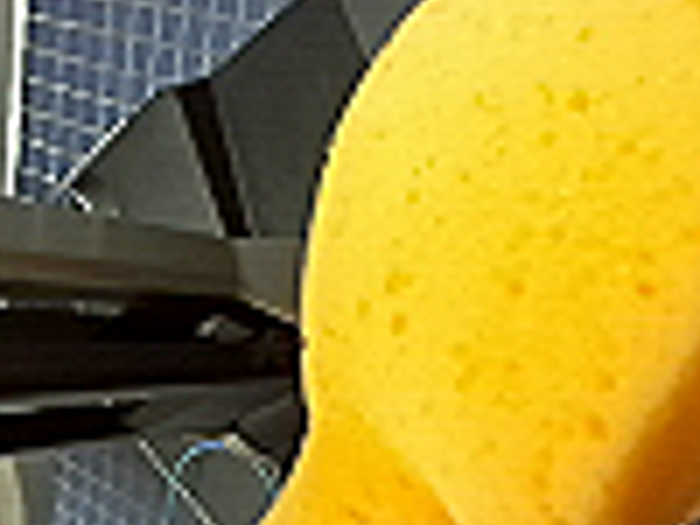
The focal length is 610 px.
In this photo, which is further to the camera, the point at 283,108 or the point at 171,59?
the point at 171,59

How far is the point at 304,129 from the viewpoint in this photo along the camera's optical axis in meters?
0.55

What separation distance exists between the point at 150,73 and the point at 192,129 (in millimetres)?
457

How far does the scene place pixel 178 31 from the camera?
0.95 metres

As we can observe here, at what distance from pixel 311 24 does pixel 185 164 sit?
171 millimetres

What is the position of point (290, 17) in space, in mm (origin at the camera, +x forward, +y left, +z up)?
(580, 52, 223)

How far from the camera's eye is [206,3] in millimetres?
913

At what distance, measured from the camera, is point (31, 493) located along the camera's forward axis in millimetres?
610

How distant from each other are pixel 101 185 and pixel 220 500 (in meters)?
0.34

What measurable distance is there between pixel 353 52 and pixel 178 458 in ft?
1.32

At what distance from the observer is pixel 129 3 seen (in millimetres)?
992

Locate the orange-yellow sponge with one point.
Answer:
(626, 255)

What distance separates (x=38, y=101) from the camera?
1135mm

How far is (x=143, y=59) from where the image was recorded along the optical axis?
99.3 cm

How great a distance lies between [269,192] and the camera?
57.2 cm

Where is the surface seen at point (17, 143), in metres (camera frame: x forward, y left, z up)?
(1.176, 0.585, 0.210)
